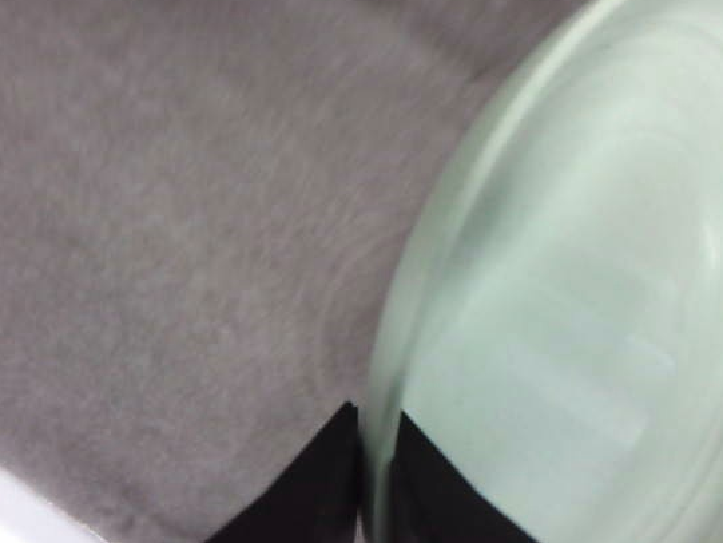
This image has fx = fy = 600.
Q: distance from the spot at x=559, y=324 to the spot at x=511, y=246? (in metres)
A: Best guess: 0.029 m.
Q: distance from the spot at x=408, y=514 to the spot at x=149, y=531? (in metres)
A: Best guess: 0.191 m.
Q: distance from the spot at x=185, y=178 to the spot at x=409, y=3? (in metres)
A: Best guess: 0.127 m.
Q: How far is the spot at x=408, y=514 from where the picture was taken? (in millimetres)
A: Depth: 84 mm.
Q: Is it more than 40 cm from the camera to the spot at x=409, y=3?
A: no
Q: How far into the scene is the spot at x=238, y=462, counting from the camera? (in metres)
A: Its depth is about 0.244 m.
